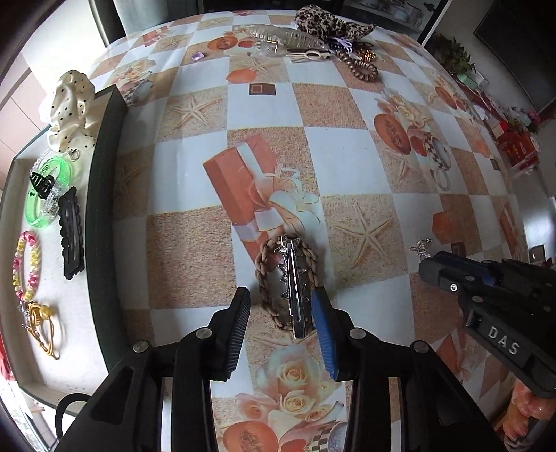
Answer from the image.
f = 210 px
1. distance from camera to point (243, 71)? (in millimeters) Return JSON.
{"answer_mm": 177}
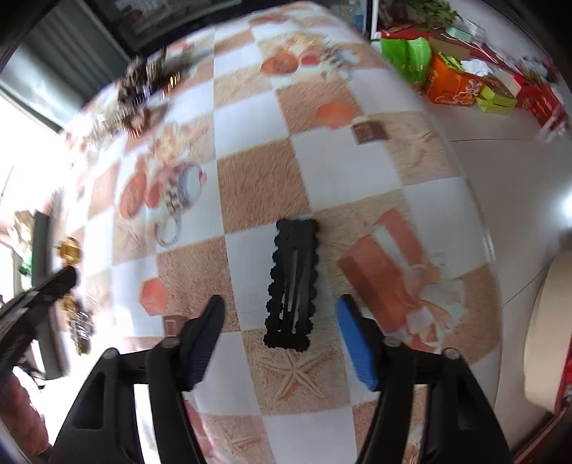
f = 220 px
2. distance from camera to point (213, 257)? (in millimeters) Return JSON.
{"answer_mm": 150}
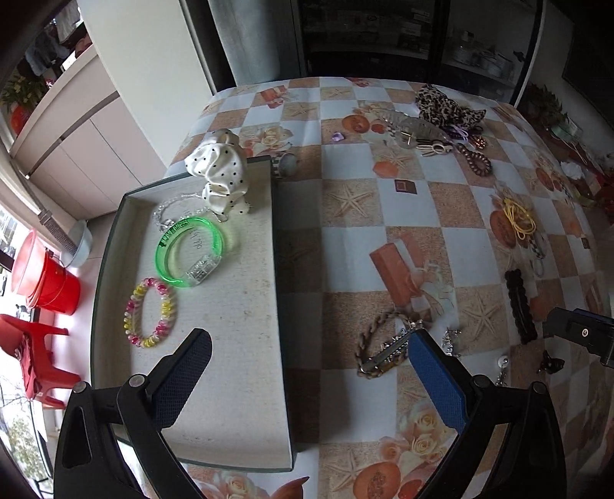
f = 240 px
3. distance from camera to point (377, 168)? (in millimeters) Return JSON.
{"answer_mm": 260}
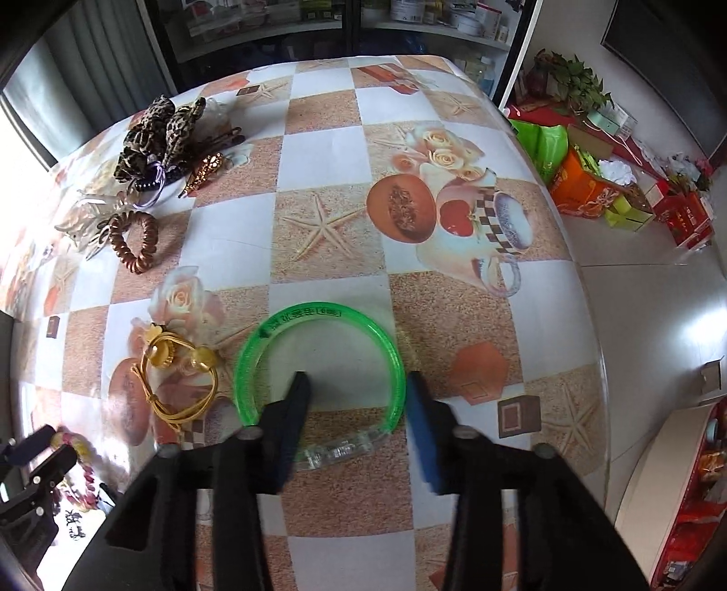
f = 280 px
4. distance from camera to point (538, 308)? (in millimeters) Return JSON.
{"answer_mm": 130}
